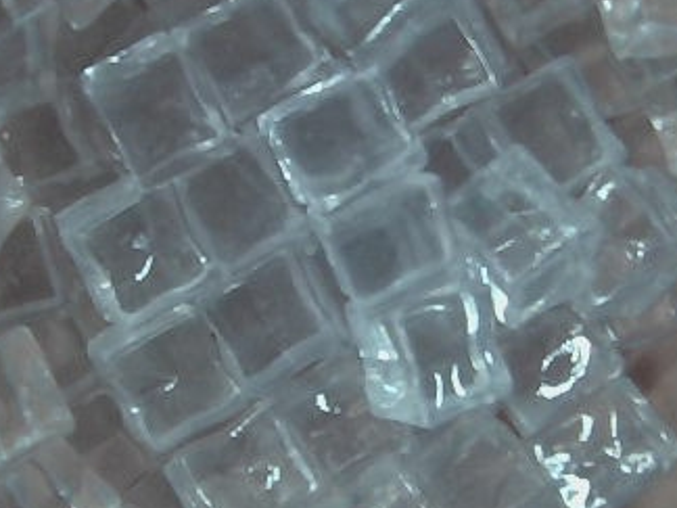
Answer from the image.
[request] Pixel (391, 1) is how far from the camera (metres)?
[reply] 0.197m
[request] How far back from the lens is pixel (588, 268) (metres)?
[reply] 0.211m
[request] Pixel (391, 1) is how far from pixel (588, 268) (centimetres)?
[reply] 7.0cm
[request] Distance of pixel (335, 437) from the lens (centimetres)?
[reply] 20.6cm
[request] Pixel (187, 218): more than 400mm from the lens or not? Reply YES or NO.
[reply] NO
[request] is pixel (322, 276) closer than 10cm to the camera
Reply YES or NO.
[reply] NO
